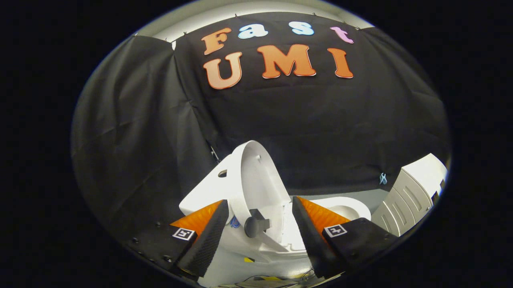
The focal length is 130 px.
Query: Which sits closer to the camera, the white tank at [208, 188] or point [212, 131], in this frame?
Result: Looking at the white tank at [208, 188] and point [212, 131], the camera sits closer to the white tank at [208, 188].
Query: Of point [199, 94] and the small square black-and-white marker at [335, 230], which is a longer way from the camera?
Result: In this photo, of point [199, 94] and the small square black-and-white marker at [335, 230], the more distant one is point [199, 94].
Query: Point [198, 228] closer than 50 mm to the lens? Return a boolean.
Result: false
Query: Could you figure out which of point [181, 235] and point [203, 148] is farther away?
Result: Looking at point [181, 235] and point [203, 148], the one further back is point [203, 148].
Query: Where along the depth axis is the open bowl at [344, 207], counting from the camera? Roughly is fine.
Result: In this image, the depth of the open bowl at [344, 207] is roughly 460 mm.
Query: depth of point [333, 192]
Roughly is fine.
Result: Along the camera's viewing axis, point [333, 192] is 1054 mm out.
